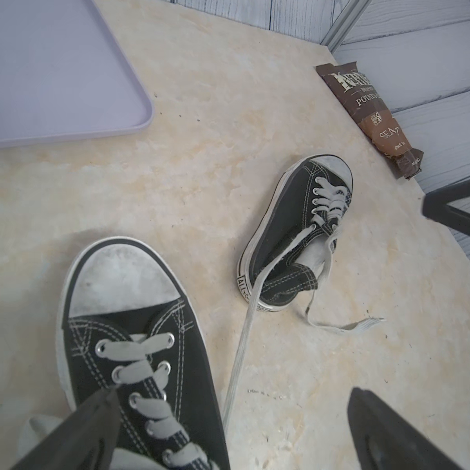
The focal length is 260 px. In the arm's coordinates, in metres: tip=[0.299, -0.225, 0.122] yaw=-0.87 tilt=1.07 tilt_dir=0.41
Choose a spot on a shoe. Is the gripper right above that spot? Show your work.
Shoe: at (129, 331)
Where the gripper would land: (168, 402)
Error right in the picture ≈ -0.027 m
Error up in the picture ≈ 0.035 m
Picture right, in the arm's axes = (cos(yaw), sin(yaw)) = (cos(-0.87), sin(-0.87)) = (0.645, -0.764)
Picture up, in the arm's axes = (-sin(yaw), cos(yaw)) = (0.764, 0.645)
Move = error right × picture right + error up × picture up = -0.027 × (0.645, -0.764) + 0.035 × (0.764, 0.645) = (0.009, 0.043) m
Target = tip + move = (0.299, -0.225) + (0.009, 0.043) = (0.308, -0.182) m
Length of the move = √(0.009² + 0.043²) = 0.044 m
Lined up (within 0.02 m)? 0.044 ≥ 0.02, so no
